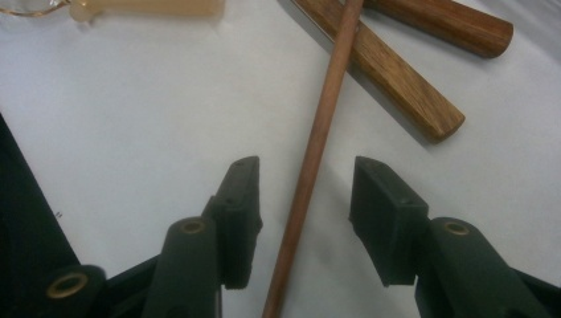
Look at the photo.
Which is the far one, the spot at pixel (191, 211) or the spot at pixel (82, 32)? Tell me briefly.
The spot at pixel (82, 32), it's more distant.
How much distance separates the camera from the spot at pixel (199, 32)? Measure in m. Tell me briefly.
I'd estimate 0.147 m.
What's the as-the-crow-flies distance from the spot at pixel (375, 102) to the spot at pixel (286, 247)? Measure in m. Tell me briefly.
The distance is about 0.074 m.
From this vantage point, how far off is the spot at pixel (286, 247)? Measure in m. Tell me briefly.
0.111 m.
Depth of the spot at pixel (375, 102) from the viewer? Measure in m. Tell me briefly.
The spot at pixel (375, 102) sits about 0.130 m away.
